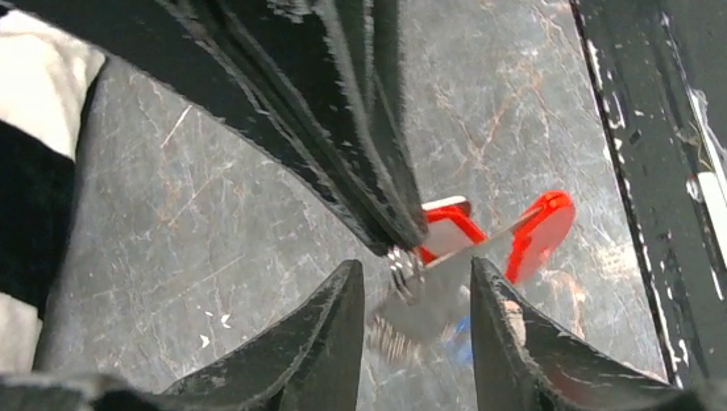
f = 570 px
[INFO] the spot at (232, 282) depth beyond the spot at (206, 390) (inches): 16.7
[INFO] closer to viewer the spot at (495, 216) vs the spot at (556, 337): spot at (556, 337)
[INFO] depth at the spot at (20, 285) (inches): 20.3
